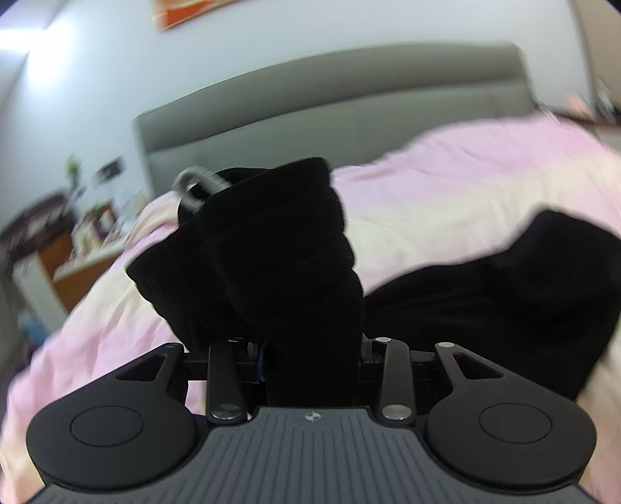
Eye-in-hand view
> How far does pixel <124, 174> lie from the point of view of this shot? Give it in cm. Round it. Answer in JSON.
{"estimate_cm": 125}
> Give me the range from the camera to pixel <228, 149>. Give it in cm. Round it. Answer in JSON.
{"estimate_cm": 105}
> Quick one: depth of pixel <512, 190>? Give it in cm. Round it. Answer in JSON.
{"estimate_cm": 54}
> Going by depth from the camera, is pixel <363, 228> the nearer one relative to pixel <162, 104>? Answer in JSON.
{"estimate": true}
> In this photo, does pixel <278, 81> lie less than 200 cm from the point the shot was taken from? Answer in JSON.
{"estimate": true}
